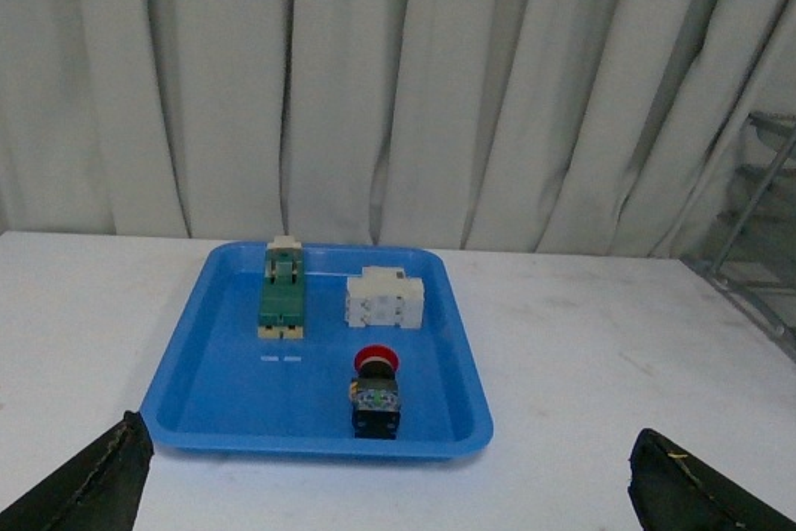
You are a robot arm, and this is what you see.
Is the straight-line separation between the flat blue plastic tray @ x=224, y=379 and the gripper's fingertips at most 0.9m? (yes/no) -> Yes.
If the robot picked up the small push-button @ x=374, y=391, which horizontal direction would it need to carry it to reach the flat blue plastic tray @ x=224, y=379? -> Left.
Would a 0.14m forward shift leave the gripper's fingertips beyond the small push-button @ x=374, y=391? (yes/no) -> No.
